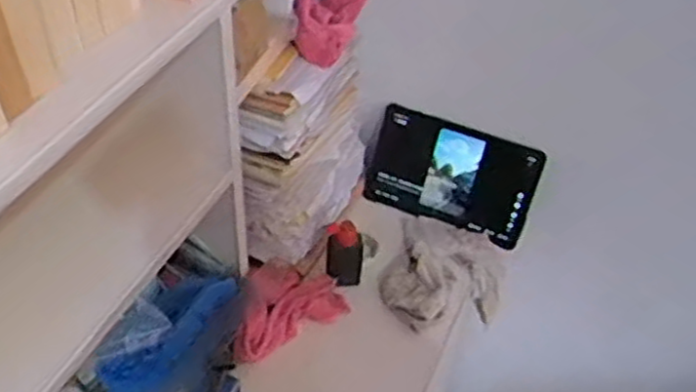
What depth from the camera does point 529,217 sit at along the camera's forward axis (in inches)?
41.42

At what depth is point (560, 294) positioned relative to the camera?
112.7 centimetres

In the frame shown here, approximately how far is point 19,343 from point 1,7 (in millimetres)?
383

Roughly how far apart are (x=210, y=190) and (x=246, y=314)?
0.639 ft

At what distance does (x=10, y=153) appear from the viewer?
54.2cm

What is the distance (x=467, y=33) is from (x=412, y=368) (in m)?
0.446

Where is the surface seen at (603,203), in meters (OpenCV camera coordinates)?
(0.348, 0.010, 1.003)

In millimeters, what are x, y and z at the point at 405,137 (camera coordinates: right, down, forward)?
(85, -87, 1100)

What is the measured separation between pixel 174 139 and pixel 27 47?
0.747 feet

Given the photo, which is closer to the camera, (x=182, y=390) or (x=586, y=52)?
(x=586, y=52)

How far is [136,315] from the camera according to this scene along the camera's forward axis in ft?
2.729

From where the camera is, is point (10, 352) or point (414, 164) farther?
point (414, 164)

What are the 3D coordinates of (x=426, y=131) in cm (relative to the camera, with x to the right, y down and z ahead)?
(11.5, -9.5, 108.4)

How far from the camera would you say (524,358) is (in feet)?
4.194

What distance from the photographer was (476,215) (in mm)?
1084

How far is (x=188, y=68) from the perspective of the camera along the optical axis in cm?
71.3

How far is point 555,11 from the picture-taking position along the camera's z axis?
0.666 m

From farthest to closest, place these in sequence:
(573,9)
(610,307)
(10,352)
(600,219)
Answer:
(610,307) > (600,219) > (10,352) > (573,9)

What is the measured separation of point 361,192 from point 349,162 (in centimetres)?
6.0

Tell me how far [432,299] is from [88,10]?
0.565 metres

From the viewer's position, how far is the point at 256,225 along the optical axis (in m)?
0.971

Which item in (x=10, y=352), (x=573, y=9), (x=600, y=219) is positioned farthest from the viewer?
(x=600, y=219)

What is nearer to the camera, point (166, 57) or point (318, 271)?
point (166, 57)
